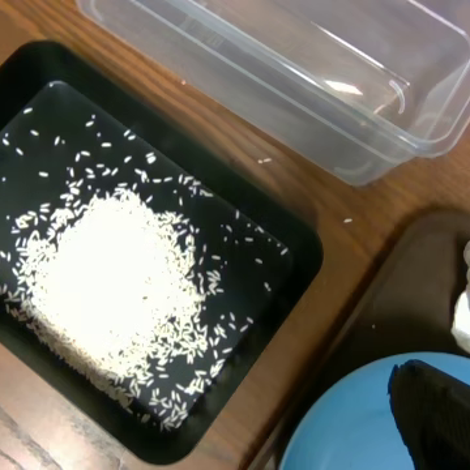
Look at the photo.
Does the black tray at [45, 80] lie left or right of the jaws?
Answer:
Left
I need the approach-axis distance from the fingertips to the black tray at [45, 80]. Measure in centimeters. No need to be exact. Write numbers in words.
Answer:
Twenty-nine centimetres
